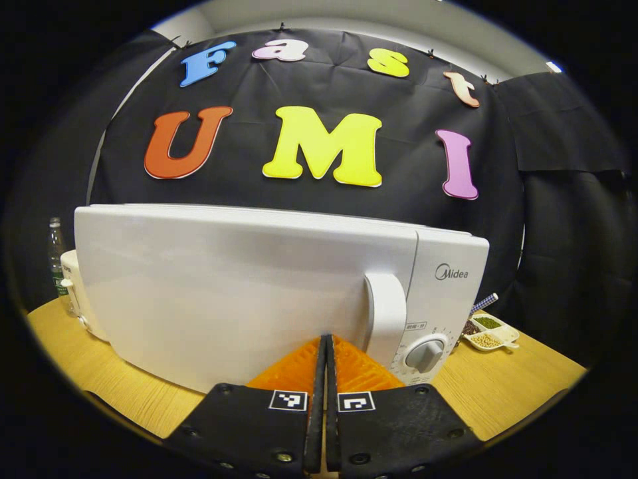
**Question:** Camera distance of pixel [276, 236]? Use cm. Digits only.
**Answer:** 12.8

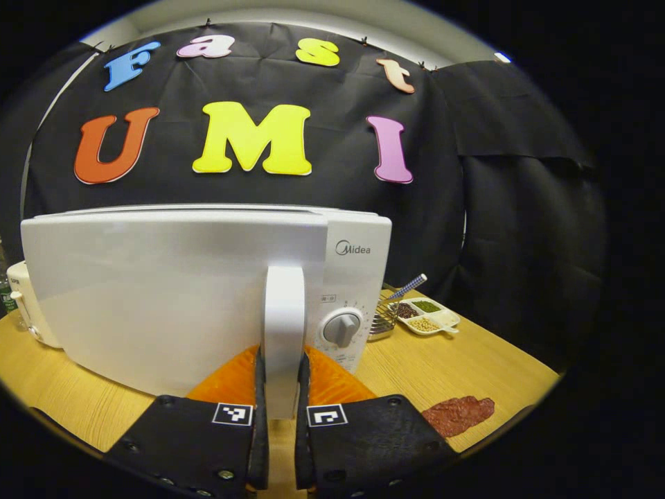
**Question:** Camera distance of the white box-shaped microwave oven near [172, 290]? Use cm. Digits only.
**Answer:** 11.4

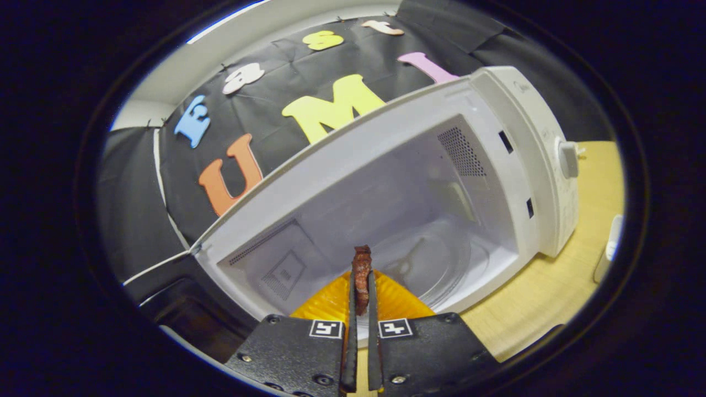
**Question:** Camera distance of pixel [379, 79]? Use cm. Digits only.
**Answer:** 49.1

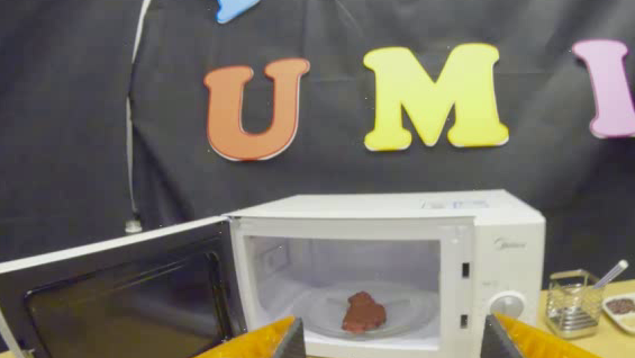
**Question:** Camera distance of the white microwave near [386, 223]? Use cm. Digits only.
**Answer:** 44.0

